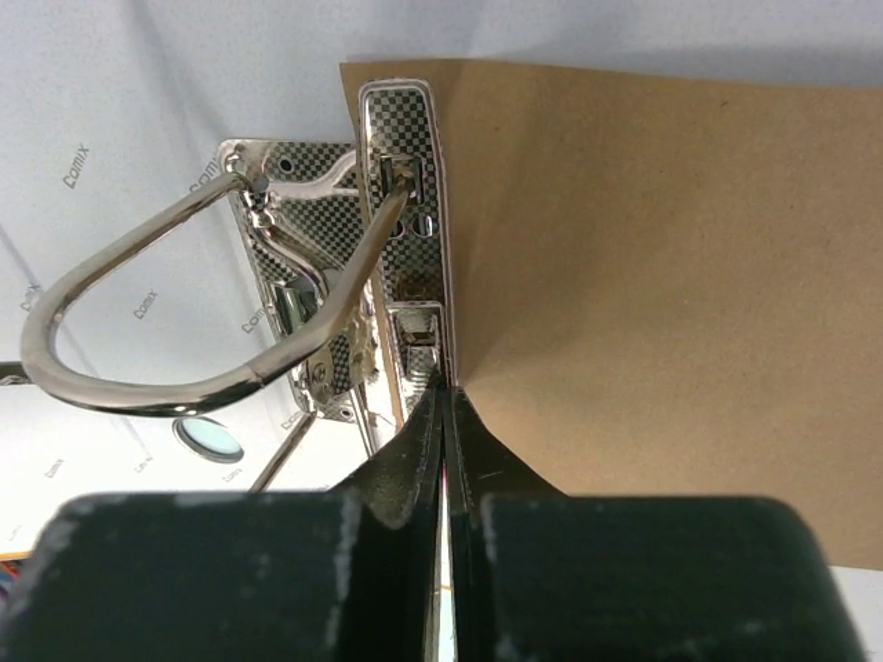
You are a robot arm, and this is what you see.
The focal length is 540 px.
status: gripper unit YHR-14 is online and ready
Quick one: fingertip distance to the checkered lever strip at <402, 166>? No need to be exact.
Answer:
Measured from the fingertips, the checkered lever strip at <402, 166> is 7cm away.
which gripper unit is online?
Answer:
unit YHR-14
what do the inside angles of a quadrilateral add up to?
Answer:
they add up to 360 degrees.
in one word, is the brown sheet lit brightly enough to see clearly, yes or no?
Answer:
yes
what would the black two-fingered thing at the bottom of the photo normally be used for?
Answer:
it's normally used for gripping and picking up objects.
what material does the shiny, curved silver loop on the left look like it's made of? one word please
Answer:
metal
